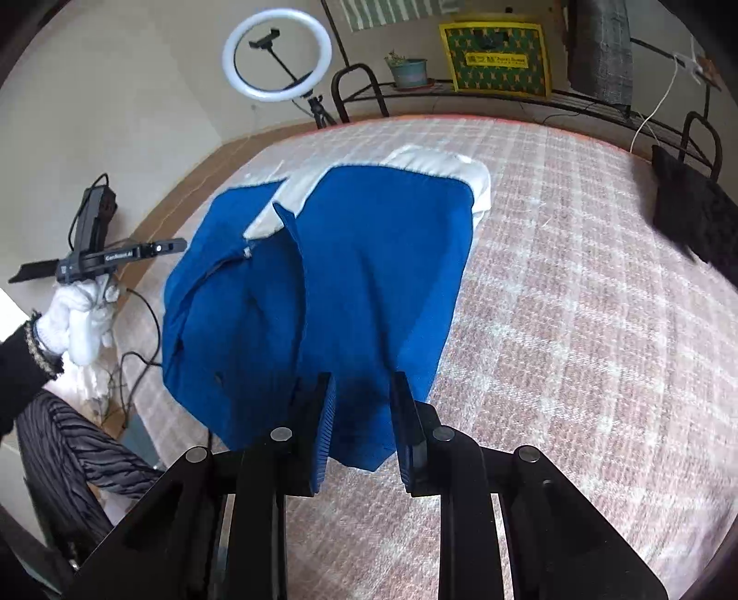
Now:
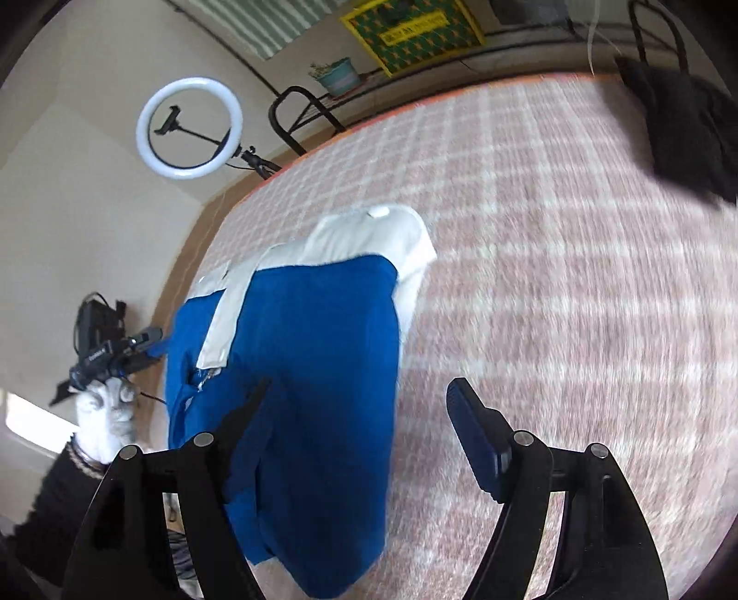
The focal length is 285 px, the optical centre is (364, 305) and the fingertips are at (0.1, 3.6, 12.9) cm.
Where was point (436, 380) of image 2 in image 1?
[483, 290]
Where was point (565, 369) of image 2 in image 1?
[577, 305]
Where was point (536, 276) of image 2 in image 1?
[561, 247]
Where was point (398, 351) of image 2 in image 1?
[467, 254]
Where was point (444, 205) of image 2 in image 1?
[501, 188]
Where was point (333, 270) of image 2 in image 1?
[418, 180]
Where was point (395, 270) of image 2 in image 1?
[473, 199]
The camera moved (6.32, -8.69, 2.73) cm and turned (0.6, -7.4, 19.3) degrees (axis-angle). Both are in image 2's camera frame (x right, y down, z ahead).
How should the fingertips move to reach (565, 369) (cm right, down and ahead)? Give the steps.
Same point in image 1: (577, 305)
Lens distortion: too large to triangulate
Depth ≈ 11.7 cm
Right of the camera ≈ 10.4 cm
Down from the camera ≈ 3.3 cm
From the fingertips = (right, down, depth) − fingertips = (10.4, 3.3, 11.7) − (0.1, 3.6, 12.9) = (10.3, -0.3, -1.2) cm
Would closing now pinch that exact spot? no
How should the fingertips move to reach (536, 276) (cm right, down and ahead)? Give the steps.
Same point in image 1: (561, 247)
Lens distortion: too large to triangulate
Depth ≈ 14.7 cm
Right of the camera ≈ 10.3 cm
Down from the camera ≈ -1.8 cm
From the fingertips = (right, down, depth) − fingertips = (10.3, -1.8, 14.7) − (0.1, 3.6, 12.9) = (10.2, -5.4, 1.8) cm
Would closing now pinch that exact spot? no
